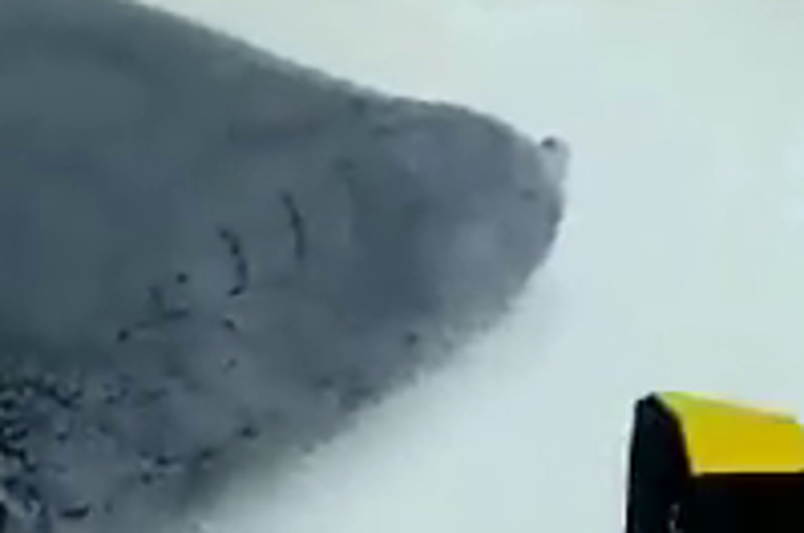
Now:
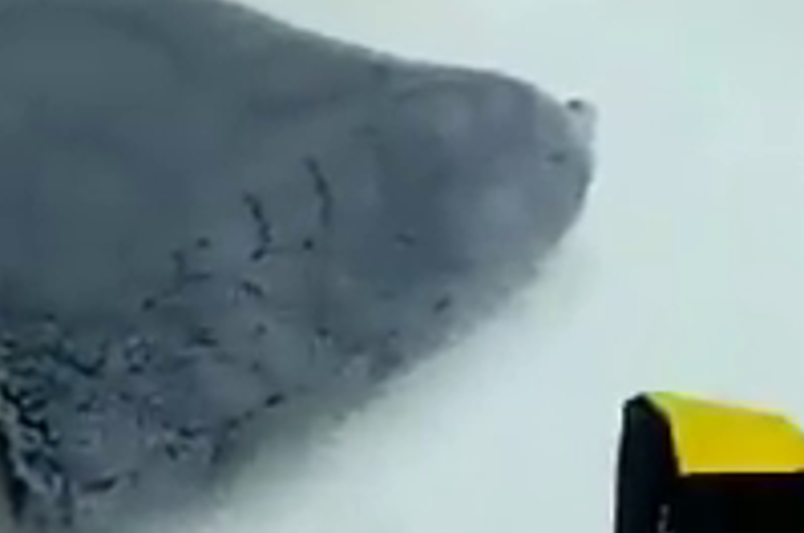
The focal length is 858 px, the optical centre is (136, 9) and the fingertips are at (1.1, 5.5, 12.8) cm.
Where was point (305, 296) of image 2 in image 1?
[278, 331]
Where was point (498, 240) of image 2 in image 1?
[471, 277]
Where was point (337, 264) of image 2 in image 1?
[310, 299]
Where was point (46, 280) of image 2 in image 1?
[26, 308]
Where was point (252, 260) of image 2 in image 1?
[229, 297]
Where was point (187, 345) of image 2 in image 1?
[162, 377]
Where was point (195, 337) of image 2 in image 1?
[170, 370]
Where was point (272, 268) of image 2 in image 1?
[247, 304]
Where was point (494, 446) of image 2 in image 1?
[463, 479]
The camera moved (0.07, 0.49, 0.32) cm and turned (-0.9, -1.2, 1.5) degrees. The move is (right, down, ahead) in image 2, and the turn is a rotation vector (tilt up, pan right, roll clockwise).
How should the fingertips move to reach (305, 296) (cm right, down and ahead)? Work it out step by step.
Same point in image 1: (278, 331)
Lens distortion: too large to triangulate
Estimated depth ≈ 15.3 cm
Right of the camera ≈ 3.2 cm
Down from the camera ≈ 5.4 cm
Offset = (right, down, depth) - fingertips = (3.2, 5.4, 15.3) - (1.1, 5.5, 12.8) = (2.1, -0.1, 2.5) cm
Between the fingers? no
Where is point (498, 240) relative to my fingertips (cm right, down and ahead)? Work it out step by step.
Same point in image 1: (471, 277)
Lens distortion: too large to triangulate
Estimated depth ≈ 18.1 cm
Right of the camera ≈ 8.4 cm
Down from the camera ≈ 5.3 cm
Offset = (right, down, depth) - fingertips = (8.4, 5.3, 18.1) - (1.1, 5.5, 12.8) = (7.3, -0.2, 5.3) cm
Between the fingers? no
